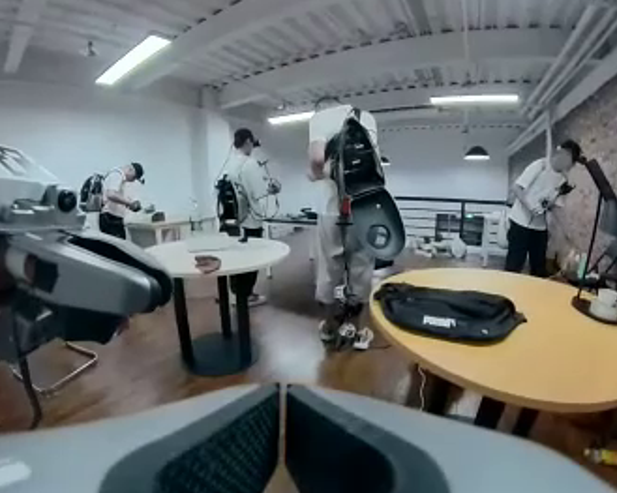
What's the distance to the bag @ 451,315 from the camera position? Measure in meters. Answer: 0.798 meters
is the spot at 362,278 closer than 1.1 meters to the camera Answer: no
